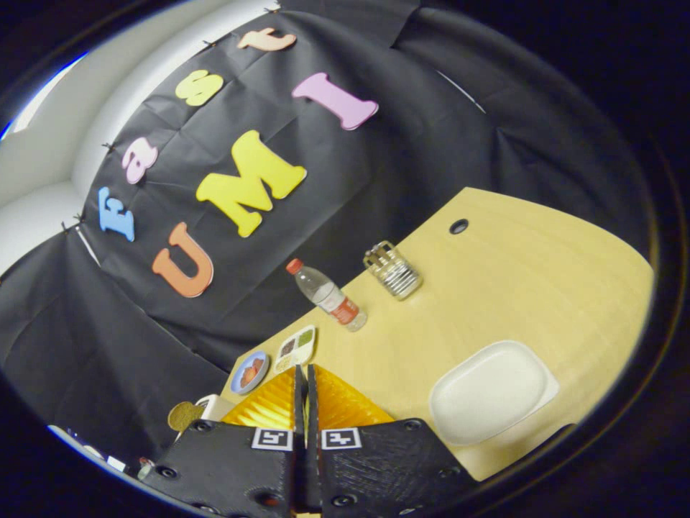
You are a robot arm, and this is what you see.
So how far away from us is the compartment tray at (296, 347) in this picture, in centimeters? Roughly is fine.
Looks like 61 cm.
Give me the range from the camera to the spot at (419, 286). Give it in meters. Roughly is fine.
It's roughly 0.48 m from the lens.
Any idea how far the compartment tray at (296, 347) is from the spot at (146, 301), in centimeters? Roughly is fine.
Roughly 86 cm.
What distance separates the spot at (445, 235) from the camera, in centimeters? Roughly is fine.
Looks like 55 cm.
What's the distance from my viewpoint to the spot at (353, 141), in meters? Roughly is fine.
Approximately 0.71 m.
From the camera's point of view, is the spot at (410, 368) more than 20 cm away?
Yes
